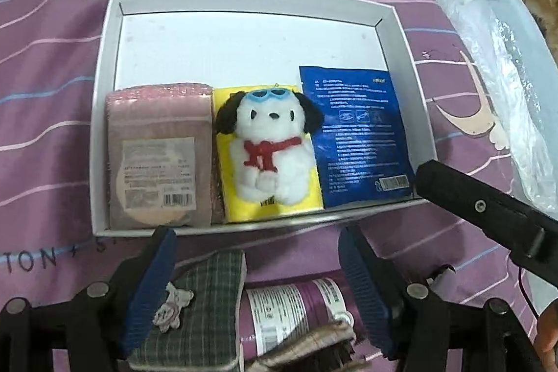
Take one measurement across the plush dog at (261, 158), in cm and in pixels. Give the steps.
Actual span ≈ 7.5 cm
Endpoints: (254, 201), (275, 87)
Span in the image = √((275 − 254)² + (201 − 87)²) = 116 px
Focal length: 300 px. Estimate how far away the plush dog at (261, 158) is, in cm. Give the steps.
Distance from the camera = focal length × actual span / span in the image = 300 × 7.5 / 116 = 19.4 cm
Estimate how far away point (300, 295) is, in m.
0.18
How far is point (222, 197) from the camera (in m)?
0.20
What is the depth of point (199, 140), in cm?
20.0
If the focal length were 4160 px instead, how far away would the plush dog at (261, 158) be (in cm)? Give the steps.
Distance from the camera = focal length × actual span / span in the image = 4160 × 7.5 / 116 = 269.0 cm
